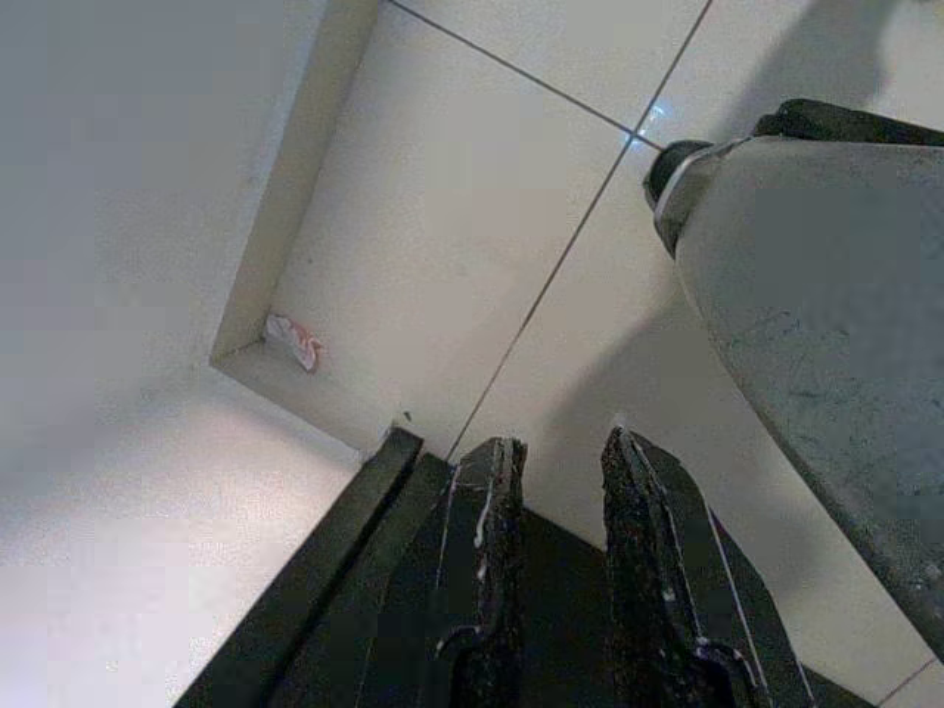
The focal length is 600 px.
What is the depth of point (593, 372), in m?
0.636
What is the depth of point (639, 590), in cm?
7.9
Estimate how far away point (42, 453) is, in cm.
44.4
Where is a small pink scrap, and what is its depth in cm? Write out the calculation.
Position in the image: (292, 338)
Opposite edges: (266, 320), (318, 360)
Apparent size = sqrt((318 - 266)^2 + (360 - 320)^2) = 66 px
Actual size ≈ 7.6 cm
Distance = focal length * actual size / apparent size = 600 * 7.6 / 66 = 69.1 cm
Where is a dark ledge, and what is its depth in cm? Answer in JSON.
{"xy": [328, 612], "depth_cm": 44.6}
